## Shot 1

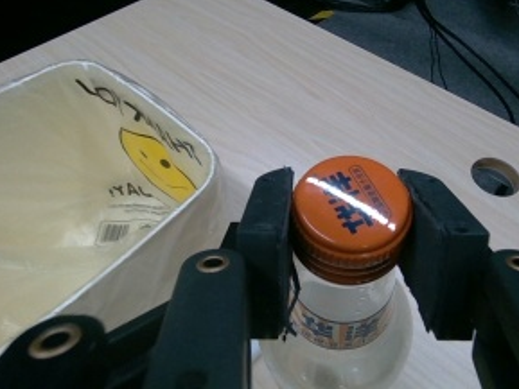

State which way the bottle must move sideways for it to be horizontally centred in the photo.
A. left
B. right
A. left
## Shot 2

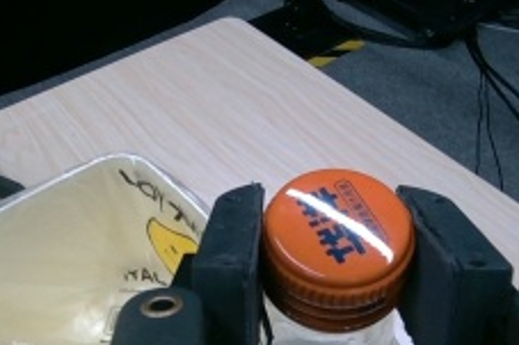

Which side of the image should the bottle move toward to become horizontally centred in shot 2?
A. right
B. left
B. left
